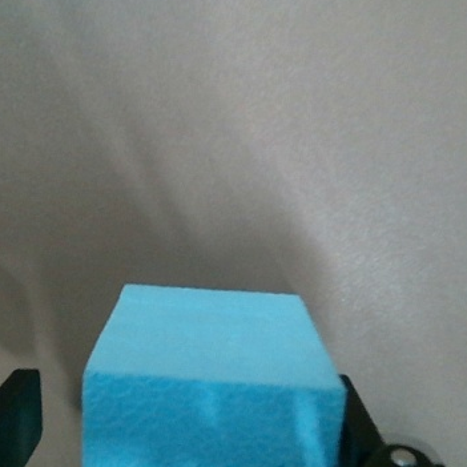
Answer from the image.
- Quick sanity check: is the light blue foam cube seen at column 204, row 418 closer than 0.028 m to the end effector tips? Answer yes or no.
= No
